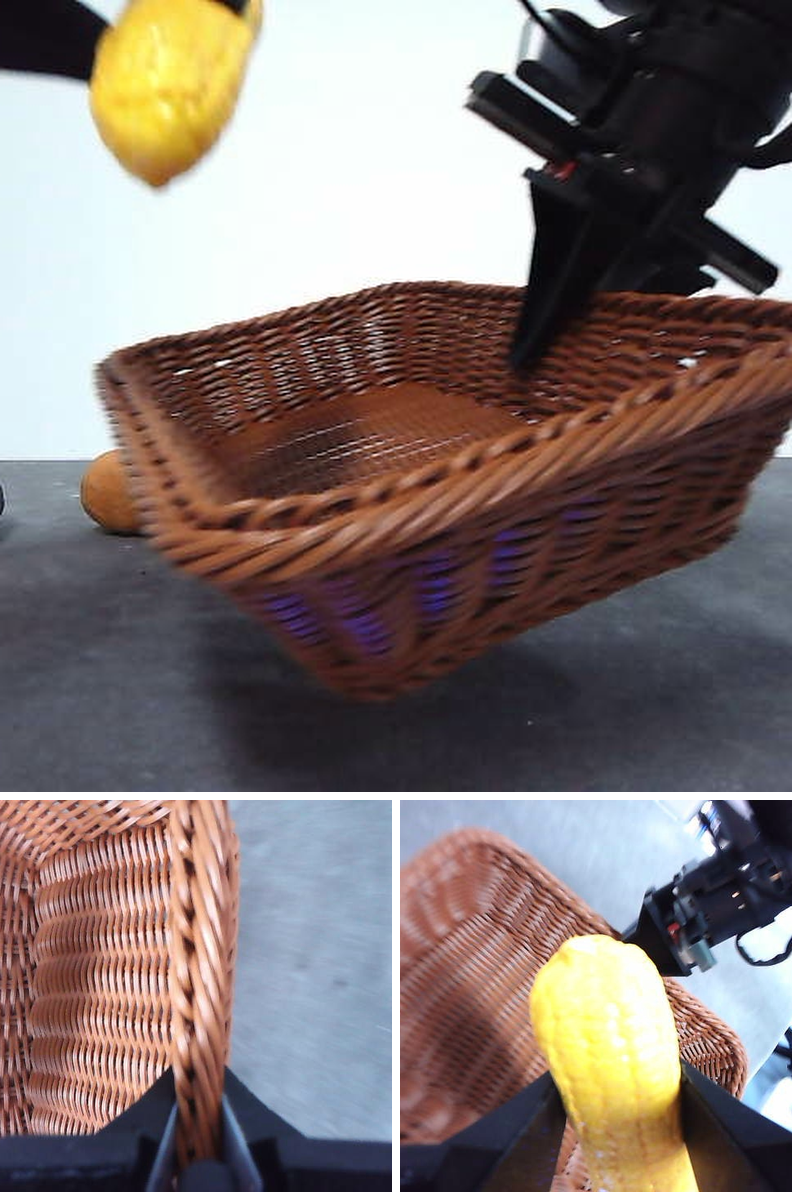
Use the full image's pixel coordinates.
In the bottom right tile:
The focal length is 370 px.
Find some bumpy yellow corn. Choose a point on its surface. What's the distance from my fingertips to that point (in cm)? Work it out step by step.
Where the fingertips would meet: pixel (622, 1071), depth ≈ 13.3 cm
Bumpy yellow corn: pixel (604, 1045), depth ≈ 9.1 cm
Ahead = object depth - fingertip depth = 9.1 - 13.3 = -4.2 cm
Right of the fingertips ≈ -0.4 cm
Down from the fingertips ≈ -1.5 cm
Straight-line distance = sqrt(ahead^2 + right^2 + down^2) = sqrt((-4.2)^2 + (-0.4)^2 + (-1.5)^2) = 4.5 cm
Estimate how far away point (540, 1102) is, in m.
0.091
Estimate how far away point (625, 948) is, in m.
0.099
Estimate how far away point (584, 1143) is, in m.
0.109
